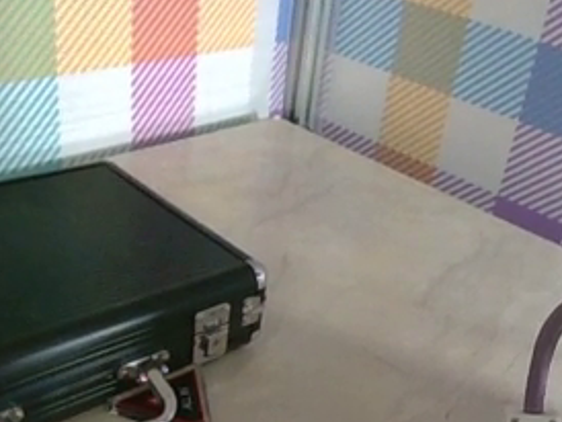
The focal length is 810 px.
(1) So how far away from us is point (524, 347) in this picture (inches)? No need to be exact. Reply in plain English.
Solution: Point (524, 347) has a depth from the camera of 24 inches.
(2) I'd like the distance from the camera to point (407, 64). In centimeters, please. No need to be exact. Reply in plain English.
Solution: Along the camera's viewing axis, point (407, 64) is 95 centimeters out.
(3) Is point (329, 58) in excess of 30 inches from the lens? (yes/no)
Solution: yes
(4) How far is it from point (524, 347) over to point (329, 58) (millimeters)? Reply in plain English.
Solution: Going straight from point (524, 347) to point (329, 58) covers 536 millimeters.
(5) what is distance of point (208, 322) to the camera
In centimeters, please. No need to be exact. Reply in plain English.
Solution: The camera is separated from point (208, 322) by 51 centimeters.
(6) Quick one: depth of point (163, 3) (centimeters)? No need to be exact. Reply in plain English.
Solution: Point (163, 3) has a depth from the camera of 86 centimeters.
